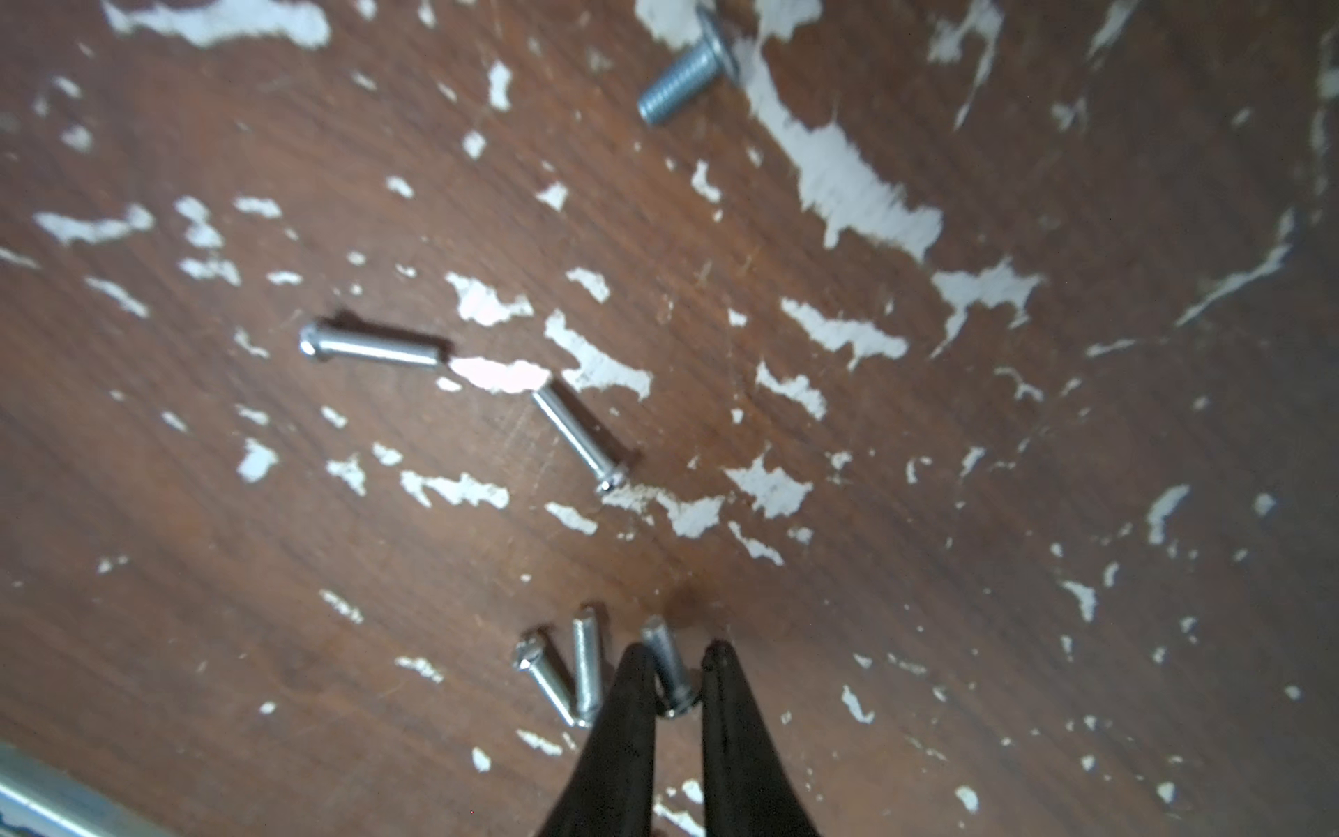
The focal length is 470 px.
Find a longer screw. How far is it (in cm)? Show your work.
Pixel: (681, 695)
Edge pixels: (656, 615), (682, 713)
Apparent size = sqrt((682 - 656)^2 + (713 - 615)^2) = 101 px
Actual size ≈ 2.1 cm
Depth = focal length * actual size / apparent size = 470 * 2.1 / 101 = 9.8 cm
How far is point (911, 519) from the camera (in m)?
0.094
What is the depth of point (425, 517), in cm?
9.6
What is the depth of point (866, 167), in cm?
7.7
